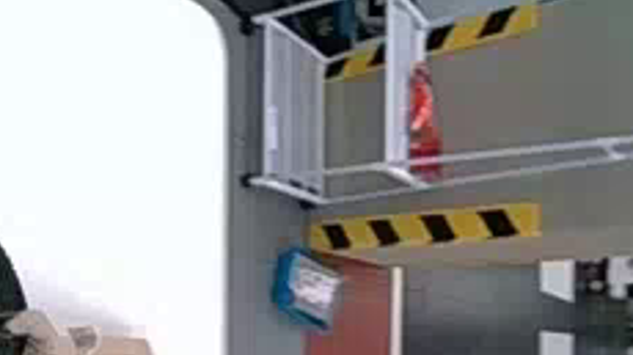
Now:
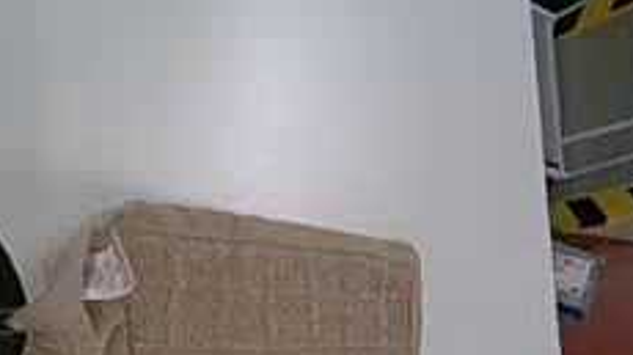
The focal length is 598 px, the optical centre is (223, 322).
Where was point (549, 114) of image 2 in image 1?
[313, 145]
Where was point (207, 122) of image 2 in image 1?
out of view
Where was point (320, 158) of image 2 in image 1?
out of view
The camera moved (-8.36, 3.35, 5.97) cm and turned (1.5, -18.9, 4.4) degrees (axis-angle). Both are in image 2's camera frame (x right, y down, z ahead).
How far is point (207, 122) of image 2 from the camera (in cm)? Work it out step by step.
Match in image 1: out of view, so can't triangulate
Depth by eye ~ 31.6 cm
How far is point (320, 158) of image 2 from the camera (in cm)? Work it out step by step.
Match in image 1: out of view, so can't triangulate
Depth by eye ~ 35.8 cm
